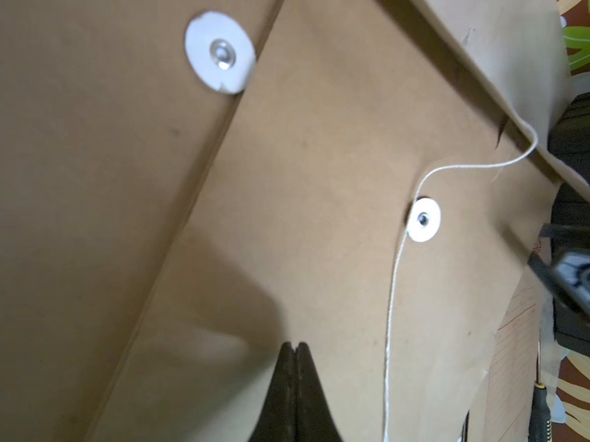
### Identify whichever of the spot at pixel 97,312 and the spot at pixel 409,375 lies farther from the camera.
the spot at pixel 409,375

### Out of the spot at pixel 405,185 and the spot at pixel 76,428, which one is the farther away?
the spot at pixel 405,185

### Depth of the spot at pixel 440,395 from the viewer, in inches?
6.9 inches

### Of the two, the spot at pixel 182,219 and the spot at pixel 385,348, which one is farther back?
the spot at pixel 385,348

